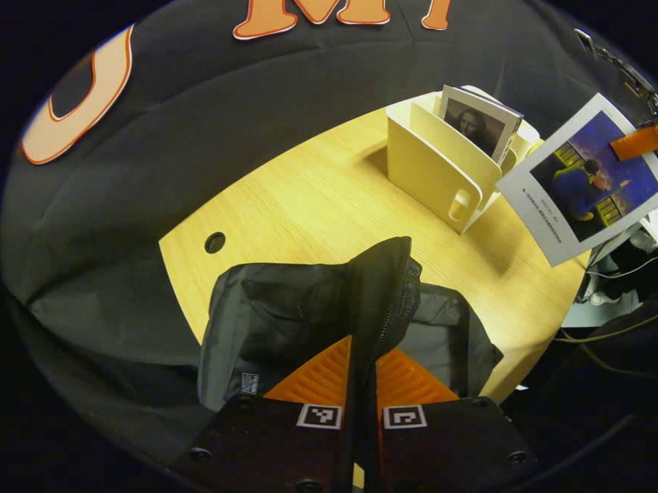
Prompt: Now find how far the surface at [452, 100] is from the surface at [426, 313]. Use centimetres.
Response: 43.8

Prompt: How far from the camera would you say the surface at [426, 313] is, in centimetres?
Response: 31.5

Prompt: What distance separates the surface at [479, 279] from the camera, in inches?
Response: 14.7

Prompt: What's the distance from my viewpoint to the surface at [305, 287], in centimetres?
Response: 35.9

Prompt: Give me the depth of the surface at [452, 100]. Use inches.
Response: 13.0

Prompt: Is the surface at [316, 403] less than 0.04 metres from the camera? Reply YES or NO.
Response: NO

